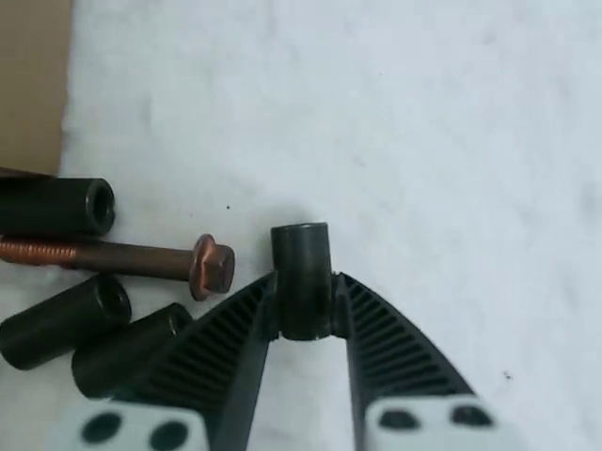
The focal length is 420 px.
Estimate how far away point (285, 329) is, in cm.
12.7
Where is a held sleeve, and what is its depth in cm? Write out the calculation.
Location: (301, 248)
Edge pixels: (299, 225), (308, 340)
Size in pixels = √((308 − 299)² + (340 − 225)²) = 115 px
Actual size ≈ 3.4 cm
Distance from the camera = focal length × actual size / size in pixels = 420 × 3.4 / 115 = 12.4 cm
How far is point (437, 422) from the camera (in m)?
0.074
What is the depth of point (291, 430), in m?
0.142
